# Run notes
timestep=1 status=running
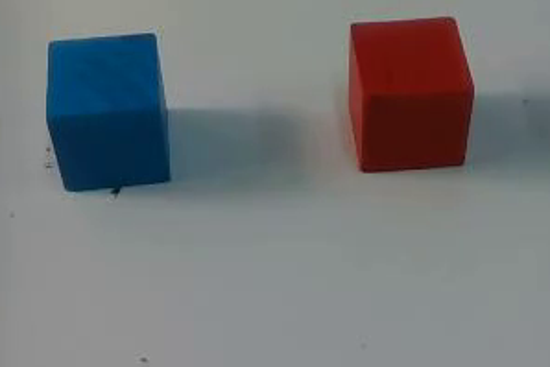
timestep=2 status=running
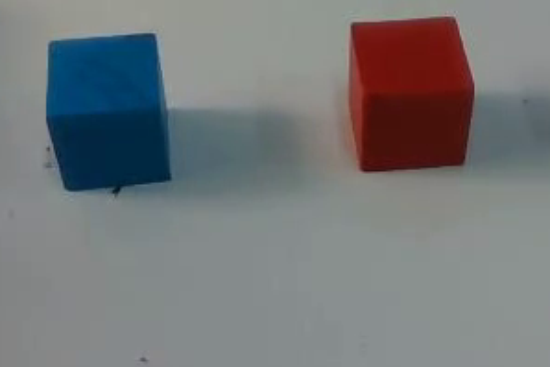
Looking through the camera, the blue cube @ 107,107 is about 474 millimeters away.
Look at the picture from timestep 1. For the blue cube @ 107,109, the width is 49 millimeters.
